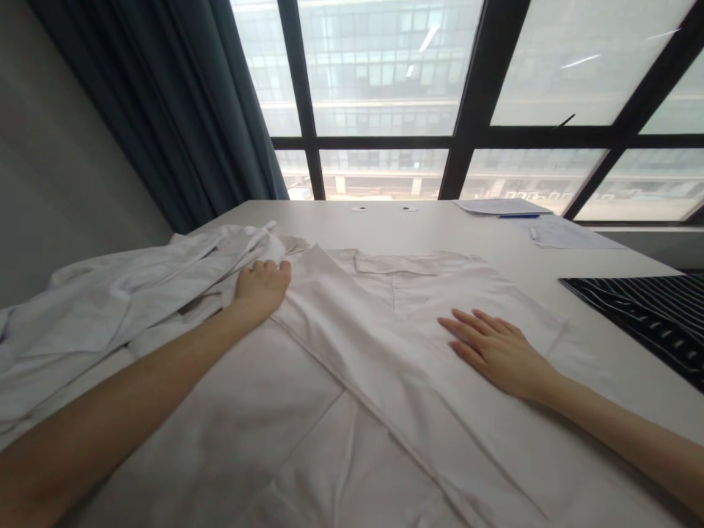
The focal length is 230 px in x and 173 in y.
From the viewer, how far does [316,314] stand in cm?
35.9

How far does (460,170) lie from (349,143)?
2.079 feet

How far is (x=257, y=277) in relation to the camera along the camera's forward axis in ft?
1.192

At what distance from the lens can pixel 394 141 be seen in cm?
123.9

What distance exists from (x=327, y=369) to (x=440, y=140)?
1.481 meters

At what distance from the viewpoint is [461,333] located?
31.7 cm

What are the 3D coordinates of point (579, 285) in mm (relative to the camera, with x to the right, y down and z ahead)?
(431, 55, 407)

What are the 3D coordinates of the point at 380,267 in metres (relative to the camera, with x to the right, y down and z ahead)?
(0.064, 0.009, 0.498)

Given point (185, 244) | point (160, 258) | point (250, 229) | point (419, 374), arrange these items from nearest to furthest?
point (419, 374) → point (160, 258) → point (185, 244) → point (250, 229)

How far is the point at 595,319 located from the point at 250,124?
1419mm

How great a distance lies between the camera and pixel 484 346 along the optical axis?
0.287 meters

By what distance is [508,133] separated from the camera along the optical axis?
3.693 feet

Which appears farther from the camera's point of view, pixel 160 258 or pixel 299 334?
pixel 160 258

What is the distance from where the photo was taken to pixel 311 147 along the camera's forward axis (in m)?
1.205

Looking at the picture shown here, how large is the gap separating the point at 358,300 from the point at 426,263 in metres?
0.204

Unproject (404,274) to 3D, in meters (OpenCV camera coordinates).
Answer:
(0.112, 0.031, 0.476)

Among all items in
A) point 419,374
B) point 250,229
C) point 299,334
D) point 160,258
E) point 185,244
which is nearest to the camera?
point 419,374

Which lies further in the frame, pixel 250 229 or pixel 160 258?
pixel 250 229

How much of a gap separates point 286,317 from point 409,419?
22.6cm

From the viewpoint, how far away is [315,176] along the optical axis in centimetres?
135.7

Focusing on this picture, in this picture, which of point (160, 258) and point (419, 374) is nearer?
point (419, 374)

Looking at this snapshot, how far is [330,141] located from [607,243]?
129.9 centimetres

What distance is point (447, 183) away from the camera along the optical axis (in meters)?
1.273
